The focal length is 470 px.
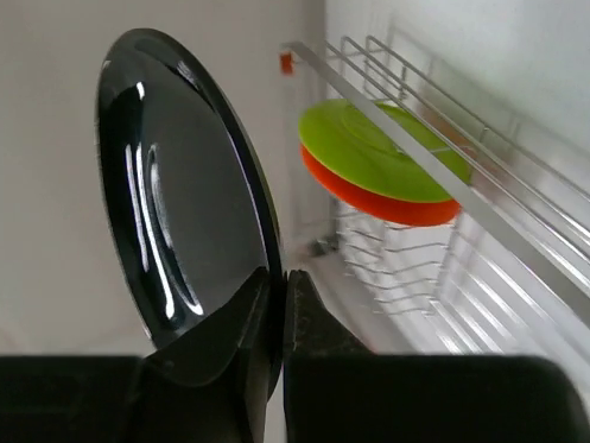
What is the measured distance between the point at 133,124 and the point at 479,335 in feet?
1.47

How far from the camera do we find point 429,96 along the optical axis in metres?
0.44

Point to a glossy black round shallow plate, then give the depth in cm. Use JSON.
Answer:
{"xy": [183, 192], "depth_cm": 20.0}

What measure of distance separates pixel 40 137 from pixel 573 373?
58.7 centimetres

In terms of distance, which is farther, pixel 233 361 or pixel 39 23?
pixel 39 23

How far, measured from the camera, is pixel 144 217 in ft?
0.75

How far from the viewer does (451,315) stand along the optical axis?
21.86 inches

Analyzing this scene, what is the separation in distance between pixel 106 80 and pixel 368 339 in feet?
2.06

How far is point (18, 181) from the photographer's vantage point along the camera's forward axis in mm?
543

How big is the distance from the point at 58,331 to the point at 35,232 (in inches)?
7.92

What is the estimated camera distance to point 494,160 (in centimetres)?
39.1

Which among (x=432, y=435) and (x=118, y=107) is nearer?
(x=432, y=435)

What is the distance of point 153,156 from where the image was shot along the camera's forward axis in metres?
0.21

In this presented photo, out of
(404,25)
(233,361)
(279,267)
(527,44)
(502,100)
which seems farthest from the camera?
(404,25)

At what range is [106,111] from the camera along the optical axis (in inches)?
8.25

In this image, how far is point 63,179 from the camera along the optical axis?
568 mm

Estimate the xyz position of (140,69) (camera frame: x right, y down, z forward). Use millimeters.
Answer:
(-61, -60, 184)

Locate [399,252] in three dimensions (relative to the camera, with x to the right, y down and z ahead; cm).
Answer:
(14.0, 4.2, 62.5)
